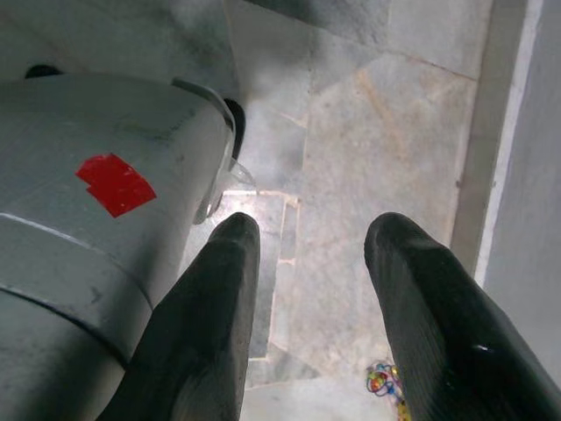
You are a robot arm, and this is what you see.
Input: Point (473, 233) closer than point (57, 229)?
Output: No
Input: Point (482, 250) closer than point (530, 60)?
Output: No
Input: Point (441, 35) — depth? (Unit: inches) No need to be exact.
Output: 22 in
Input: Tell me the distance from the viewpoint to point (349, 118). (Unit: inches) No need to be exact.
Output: 23 in
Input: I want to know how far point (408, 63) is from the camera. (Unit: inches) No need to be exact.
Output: 23 in
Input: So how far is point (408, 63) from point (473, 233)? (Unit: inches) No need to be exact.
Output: 12 in
